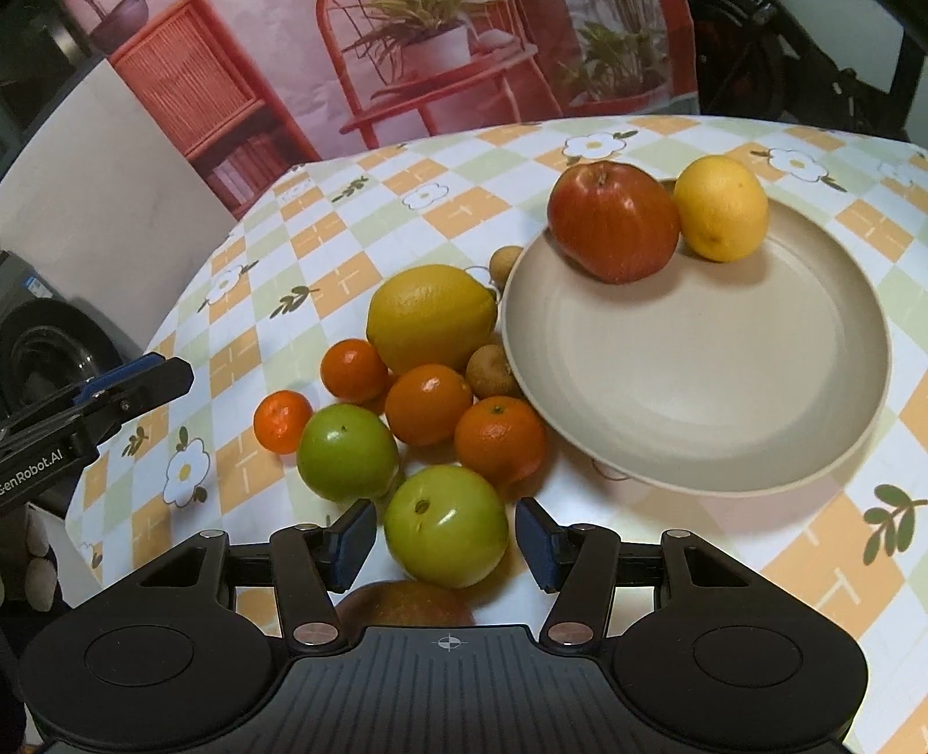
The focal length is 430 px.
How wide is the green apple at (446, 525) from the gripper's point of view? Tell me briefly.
Close to 4 centimeters.
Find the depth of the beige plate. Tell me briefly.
Maybe 17 centimeters.
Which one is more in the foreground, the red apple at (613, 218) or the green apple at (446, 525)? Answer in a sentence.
The green apple is closer.
